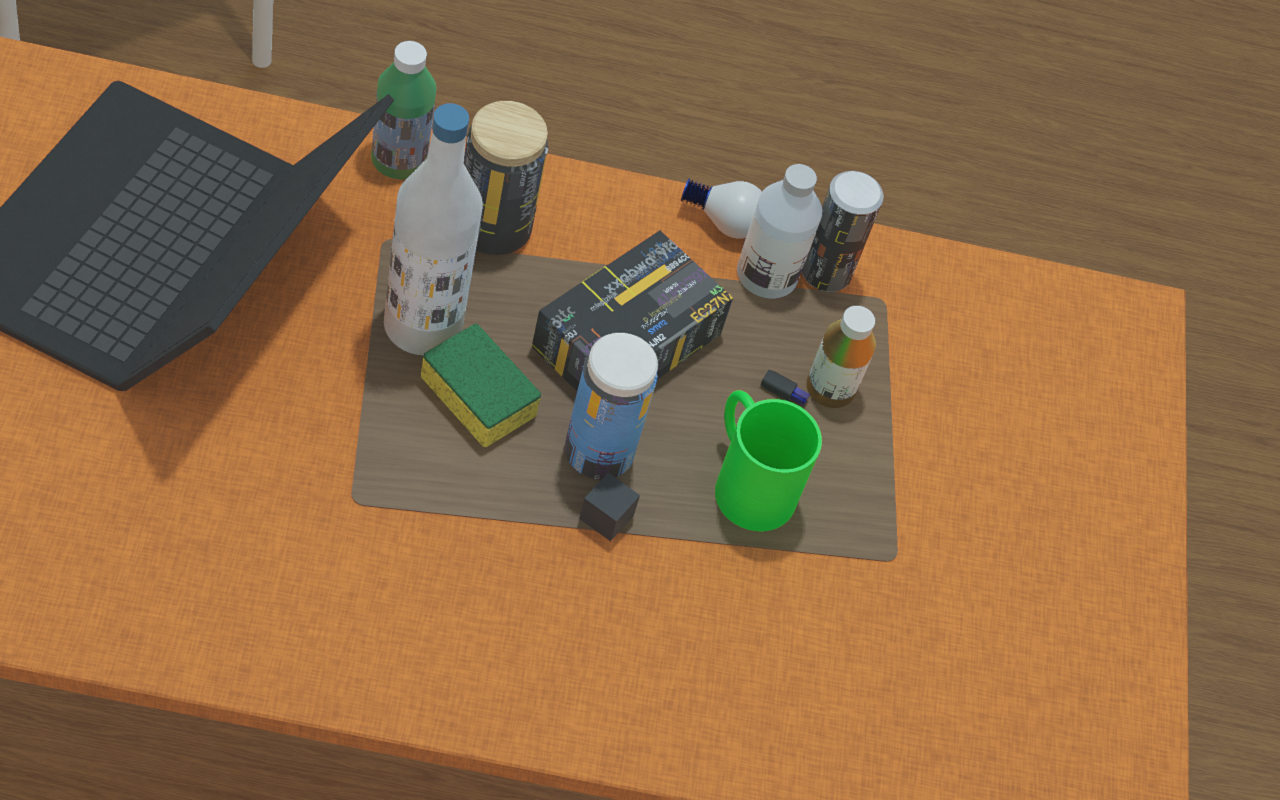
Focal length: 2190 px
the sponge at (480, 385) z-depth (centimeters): 203
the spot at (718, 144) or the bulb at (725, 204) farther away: spot at (718, 144)
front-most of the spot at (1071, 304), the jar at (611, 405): jar at (611, 405)
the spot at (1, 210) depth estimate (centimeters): 208
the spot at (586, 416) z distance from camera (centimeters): 196
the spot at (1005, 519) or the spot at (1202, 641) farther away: spot at (1202, 641)
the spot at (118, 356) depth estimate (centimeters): 201
